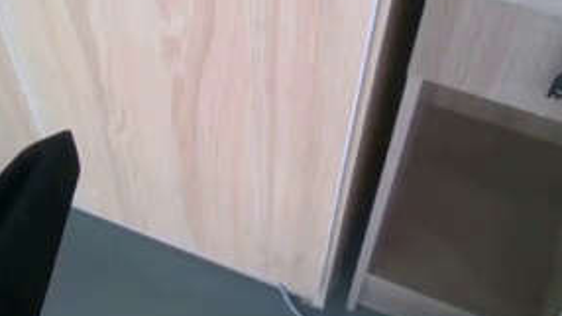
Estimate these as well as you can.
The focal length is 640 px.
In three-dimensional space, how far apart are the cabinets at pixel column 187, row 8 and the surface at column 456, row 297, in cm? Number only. 57.2
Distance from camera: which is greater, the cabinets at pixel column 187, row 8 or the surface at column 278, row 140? surface at column 278, row 140
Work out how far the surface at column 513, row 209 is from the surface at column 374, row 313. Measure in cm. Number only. 27.3
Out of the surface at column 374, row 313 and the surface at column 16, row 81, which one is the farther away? surface at column 374, row 313
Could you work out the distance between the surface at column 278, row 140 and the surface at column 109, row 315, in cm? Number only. 45.9
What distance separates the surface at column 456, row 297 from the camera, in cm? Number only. 92.6
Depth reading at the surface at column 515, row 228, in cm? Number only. 100.5
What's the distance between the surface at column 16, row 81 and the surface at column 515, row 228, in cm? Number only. 74.5
